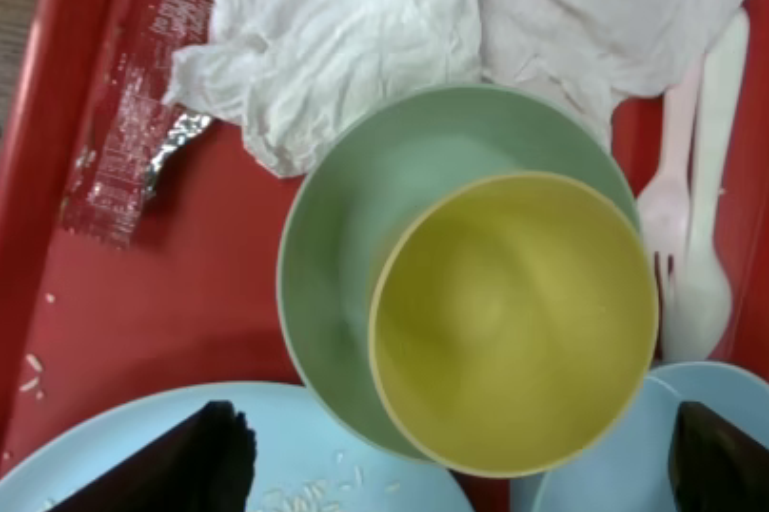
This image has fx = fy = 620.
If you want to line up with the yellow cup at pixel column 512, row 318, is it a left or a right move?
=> right
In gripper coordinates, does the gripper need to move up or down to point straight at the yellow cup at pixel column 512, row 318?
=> down
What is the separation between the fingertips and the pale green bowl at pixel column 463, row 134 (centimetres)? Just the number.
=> 14.0
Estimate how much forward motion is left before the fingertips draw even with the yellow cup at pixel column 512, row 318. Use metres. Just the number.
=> 0.117
